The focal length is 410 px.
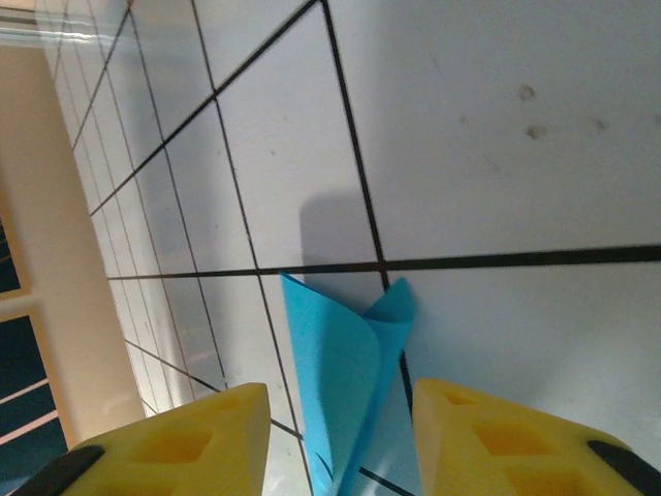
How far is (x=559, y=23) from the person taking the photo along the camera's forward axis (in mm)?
90

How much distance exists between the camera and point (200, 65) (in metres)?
0.227

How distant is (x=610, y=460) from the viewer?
0.190 feet

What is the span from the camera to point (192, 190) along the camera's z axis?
0.914 feet

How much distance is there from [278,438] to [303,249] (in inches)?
5.71

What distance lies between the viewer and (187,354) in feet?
1.268

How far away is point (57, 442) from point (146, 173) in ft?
1.760

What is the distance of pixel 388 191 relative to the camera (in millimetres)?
141

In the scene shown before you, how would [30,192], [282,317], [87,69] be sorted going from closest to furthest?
[282,317]
[87,69]
[30,192]

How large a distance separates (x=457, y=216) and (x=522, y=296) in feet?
0.095

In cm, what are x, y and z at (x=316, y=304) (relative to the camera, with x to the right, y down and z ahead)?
(-0.6, 2.2, 17.6)

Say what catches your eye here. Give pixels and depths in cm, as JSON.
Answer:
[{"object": "paper", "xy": [346, 372], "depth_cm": 17.2}]

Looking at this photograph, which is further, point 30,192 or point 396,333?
point 30,192

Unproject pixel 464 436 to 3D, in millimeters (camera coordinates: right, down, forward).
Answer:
(22, 30, 65)

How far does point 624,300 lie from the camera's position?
0.093 meters

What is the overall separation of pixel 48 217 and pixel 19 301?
0.135 m

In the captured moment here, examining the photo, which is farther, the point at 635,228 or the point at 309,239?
the point at 309,239

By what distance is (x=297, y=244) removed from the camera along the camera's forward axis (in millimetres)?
193
